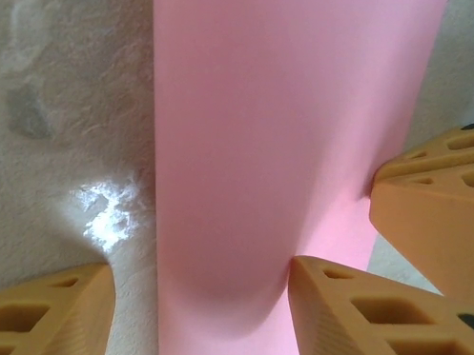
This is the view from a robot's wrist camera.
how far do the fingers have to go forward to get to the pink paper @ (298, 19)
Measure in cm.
around 1.5cm
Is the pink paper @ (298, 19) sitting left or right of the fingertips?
right
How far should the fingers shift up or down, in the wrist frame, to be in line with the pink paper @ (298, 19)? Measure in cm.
up 6.0cm
